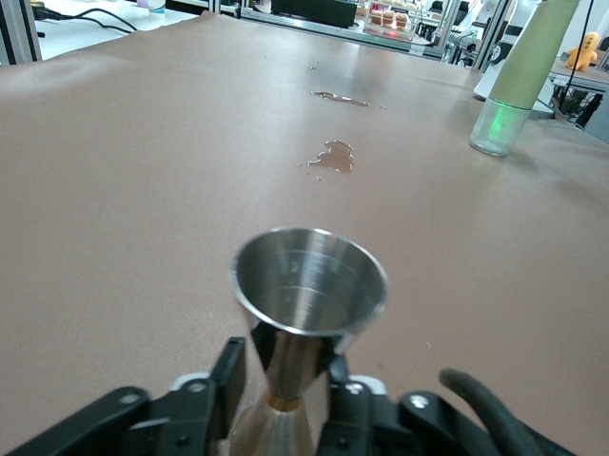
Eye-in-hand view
Q: Who's closer to the camera, the spot at pixel (567, 419) or the spot at pixel (307, 305)?
(A) the spot at pixel (567, 419) (B) the spot at pixel (307, 305)
A: B
Q: Pick the farther one: the steel double-cone jigger near (306, 313) or the spot at pixel (290, 145).
(A) the spot at pixel (290, 145) (B) the steel double-cone jigger near (306, 313)
A: A
Q: Let me know the depth of the spot at pixel (173, 390).
(A) 117 millimetres (B) 245 millimetres (C) 514 millimetres
A: A
Q: Checking: how far is the spot at pixel (36, 161) from my camera right now?
(A) 357 millimetres (B) 1695 millimetres (C) 164 millimetres (D) 778 millimetres
A: A
Q: Which is at less depth: the spot at pixel (339, 217) or the spot at pixel (237, 263)?
(A) the spot at pixel (237, 263) (B) the spot at pixel (339, 217)
A: A
